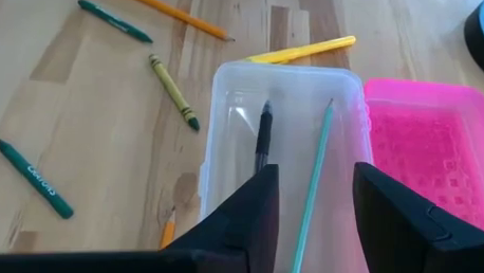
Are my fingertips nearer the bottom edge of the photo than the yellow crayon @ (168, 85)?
Yes.
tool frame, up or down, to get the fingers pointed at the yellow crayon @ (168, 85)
Down.
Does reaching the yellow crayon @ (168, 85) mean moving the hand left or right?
Left.
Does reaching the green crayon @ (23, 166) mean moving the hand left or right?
Left.
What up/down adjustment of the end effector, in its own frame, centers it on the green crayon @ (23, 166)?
2.7 inches down.
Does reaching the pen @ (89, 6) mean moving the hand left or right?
Left.
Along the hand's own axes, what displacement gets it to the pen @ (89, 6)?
7.9 inches left, 1.6 inches up and 10.0 inches forward.
